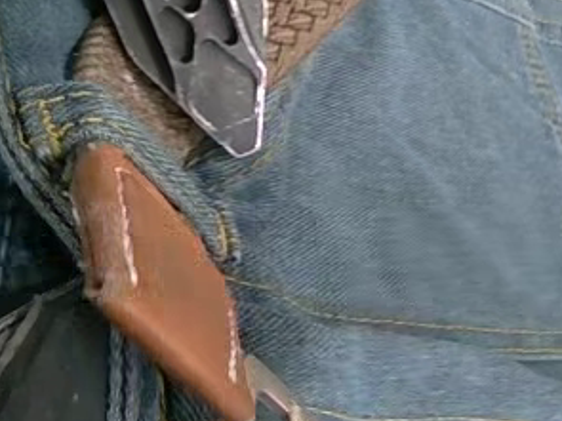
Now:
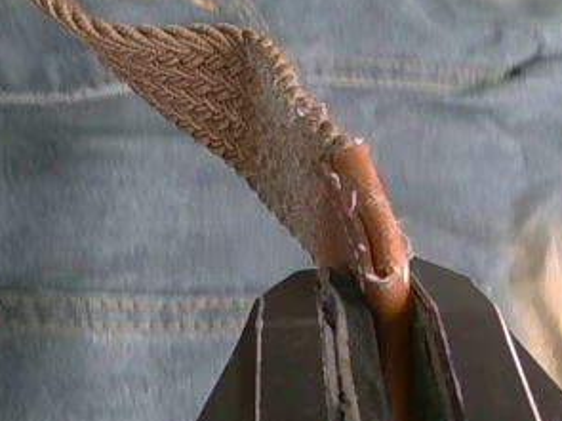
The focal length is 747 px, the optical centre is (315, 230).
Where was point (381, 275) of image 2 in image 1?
moved
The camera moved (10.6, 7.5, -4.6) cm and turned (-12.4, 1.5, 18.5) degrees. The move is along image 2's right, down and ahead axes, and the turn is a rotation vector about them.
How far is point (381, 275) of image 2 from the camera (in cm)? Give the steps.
In image 1: it moved, so can't triangulate
Depth by eye ≈ 8.1 cm
